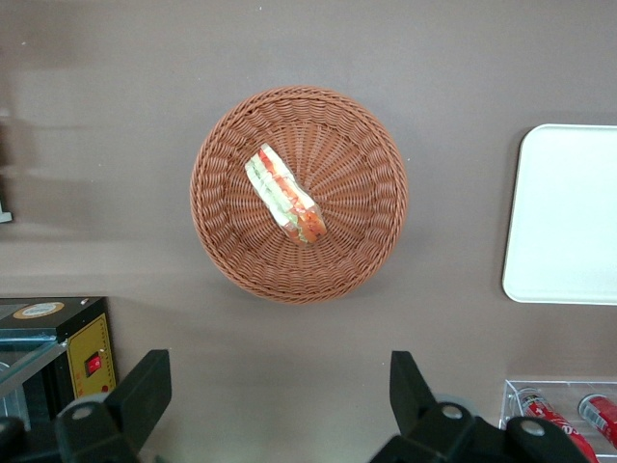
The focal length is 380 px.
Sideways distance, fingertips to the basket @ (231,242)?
left 10.2 cm
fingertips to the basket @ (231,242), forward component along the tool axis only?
around 38.6 cm
